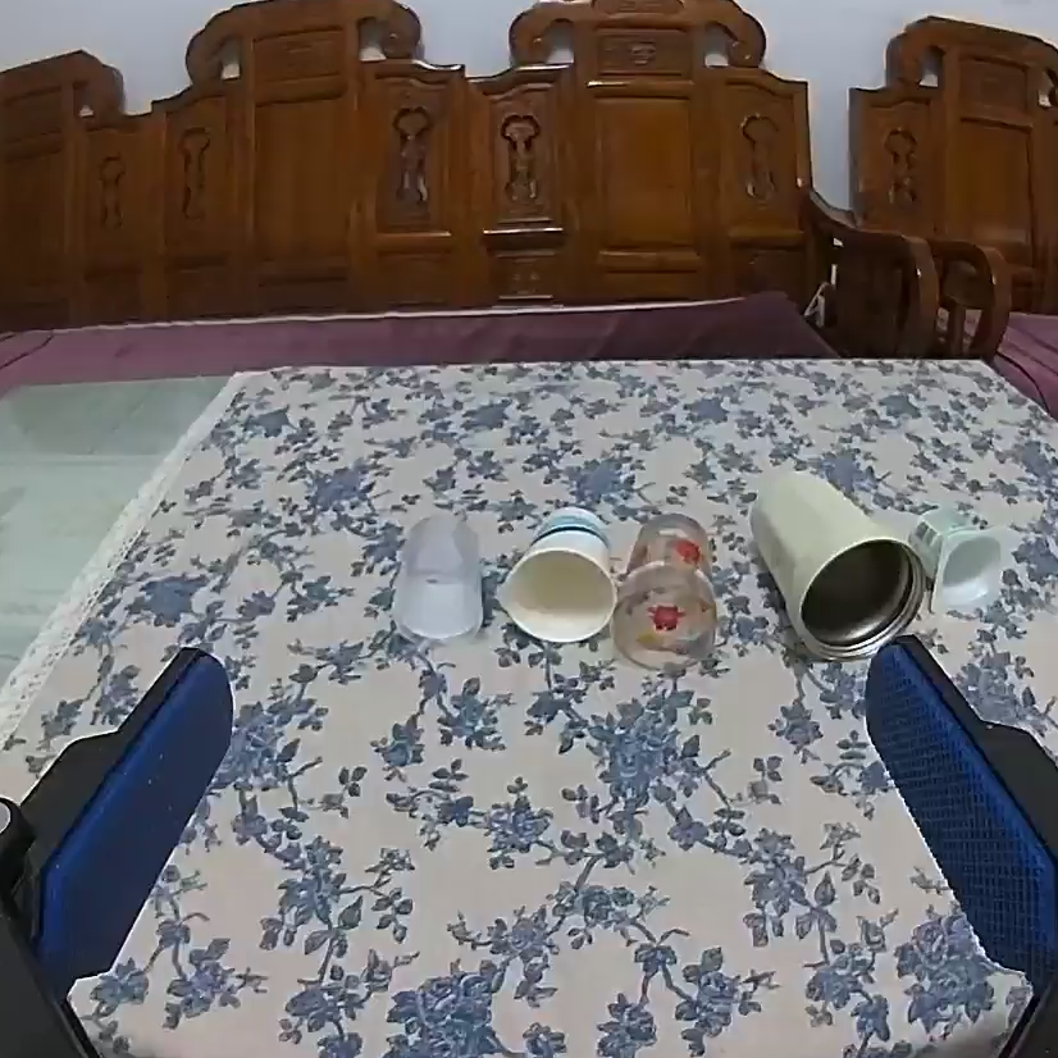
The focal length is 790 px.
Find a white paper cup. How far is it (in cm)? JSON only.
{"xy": [560, 580], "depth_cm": 49.6}
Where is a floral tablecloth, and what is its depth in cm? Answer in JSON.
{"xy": [553, 838], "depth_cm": 36.4}
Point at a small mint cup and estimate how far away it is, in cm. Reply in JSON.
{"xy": [962, 555], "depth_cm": 51.2}
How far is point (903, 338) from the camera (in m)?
1.063
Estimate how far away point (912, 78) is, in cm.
146.8
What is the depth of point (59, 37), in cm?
144.1
